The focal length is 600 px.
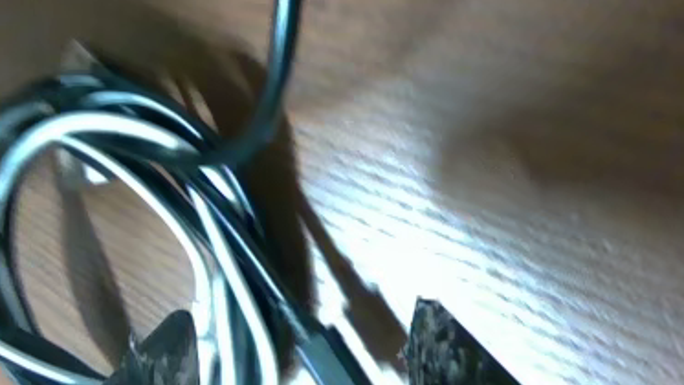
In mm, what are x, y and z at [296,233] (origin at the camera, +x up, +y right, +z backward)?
(-10, -12, -154)

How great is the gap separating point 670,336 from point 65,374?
0.142 m

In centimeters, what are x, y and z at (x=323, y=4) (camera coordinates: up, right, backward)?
(4.6, -0.5, -14.2)

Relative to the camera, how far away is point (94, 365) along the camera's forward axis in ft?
0.635

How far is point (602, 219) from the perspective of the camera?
0.125 meters

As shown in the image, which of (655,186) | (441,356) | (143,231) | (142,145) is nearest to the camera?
(441,356)

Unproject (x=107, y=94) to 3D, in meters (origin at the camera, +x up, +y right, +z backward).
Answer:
(0.025, -0.061, -0.148)

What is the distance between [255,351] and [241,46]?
7.8 centimetres

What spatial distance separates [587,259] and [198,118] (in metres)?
0.102

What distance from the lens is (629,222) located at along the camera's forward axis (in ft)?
0.403

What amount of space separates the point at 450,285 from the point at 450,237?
0.036ft

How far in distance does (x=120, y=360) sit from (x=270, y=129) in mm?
95

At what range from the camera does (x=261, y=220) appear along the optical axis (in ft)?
0.490

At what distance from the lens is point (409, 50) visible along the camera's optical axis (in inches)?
5.32

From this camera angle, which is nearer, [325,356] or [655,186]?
[655,186]

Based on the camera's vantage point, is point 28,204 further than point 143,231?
Yes

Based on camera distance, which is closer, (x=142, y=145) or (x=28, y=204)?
(x=142, y=145)

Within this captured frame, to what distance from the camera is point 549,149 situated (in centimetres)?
12.7

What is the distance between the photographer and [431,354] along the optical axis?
85 mm

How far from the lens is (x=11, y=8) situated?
7.36 inches

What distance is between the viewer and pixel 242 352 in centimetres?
14.7

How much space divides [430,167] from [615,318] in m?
0.048

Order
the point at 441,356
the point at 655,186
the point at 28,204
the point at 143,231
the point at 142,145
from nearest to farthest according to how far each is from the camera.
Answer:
the point at 441,356
the point at 655,186
the point at 142,145
the point at 143,231
the point at 28,204
